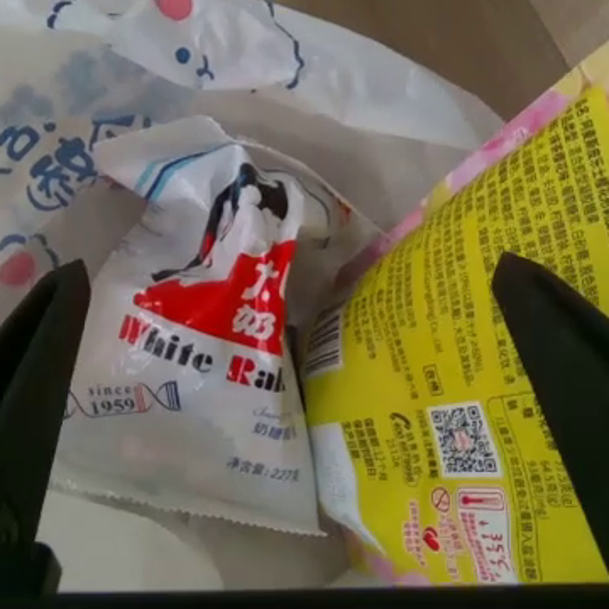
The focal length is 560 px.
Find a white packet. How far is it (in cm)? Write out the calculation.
Pixel: (185, 432)
Edges: (180, 509), (236, 143)
Size in pixels = sqrt((236 - 180)^2 + (509 - 143)^2) = 370 px
Actual size ≈ 14.6 cm
Distance from the camera = focal length * actual size / size in pixels = 560 * 14.6 / 370 = 22.1 cm
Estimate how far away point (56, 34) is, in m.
0.194
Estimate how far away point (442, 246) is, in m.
0.190
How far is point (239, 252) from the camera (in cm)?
20.3
